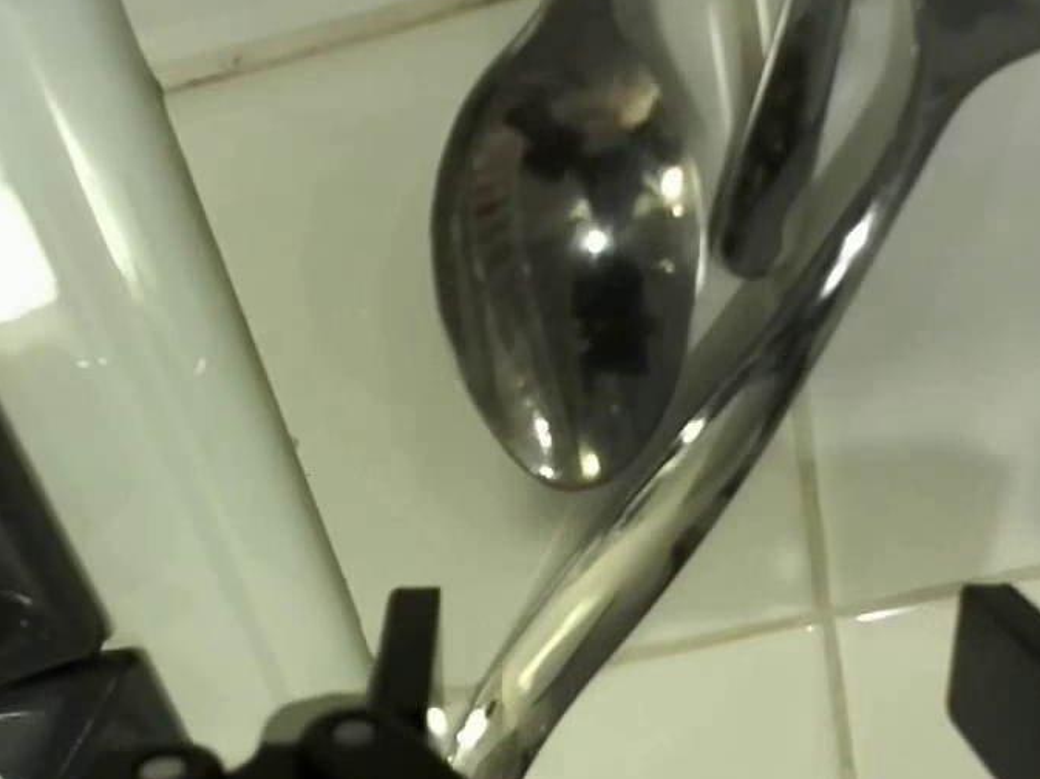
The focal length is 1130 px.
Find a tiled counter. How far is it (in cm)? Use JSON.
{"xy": [1016, 339], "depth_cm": 17.3}
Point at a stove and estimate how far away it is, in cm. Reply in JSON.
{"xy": [181, 493], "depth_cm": 19.0}
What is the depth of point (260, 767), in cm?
12.1
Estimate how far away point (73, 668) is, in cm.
20.8
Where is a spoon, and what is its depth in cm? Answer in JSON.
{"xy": [567, 275], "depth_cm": 14.3}
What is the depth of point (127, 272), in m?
0.171
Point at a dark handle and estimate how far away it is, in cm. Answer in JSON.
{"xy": [782, 121], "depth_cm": 15.5}
